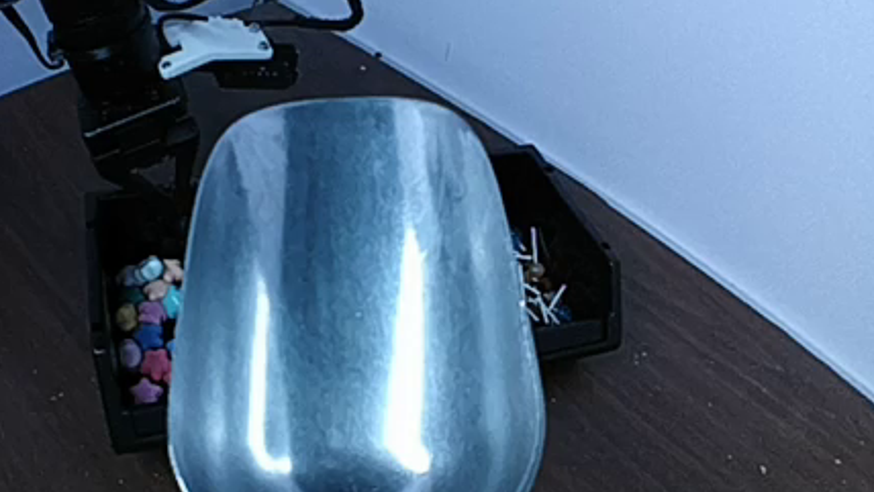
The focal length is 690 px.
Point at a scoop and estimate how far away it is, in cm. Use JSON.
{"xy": [354, 419], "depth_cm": 11.7}
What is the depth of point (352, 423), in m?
0.12
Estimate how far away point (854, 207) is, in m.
0.48
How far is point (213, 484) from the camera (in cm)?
9.9
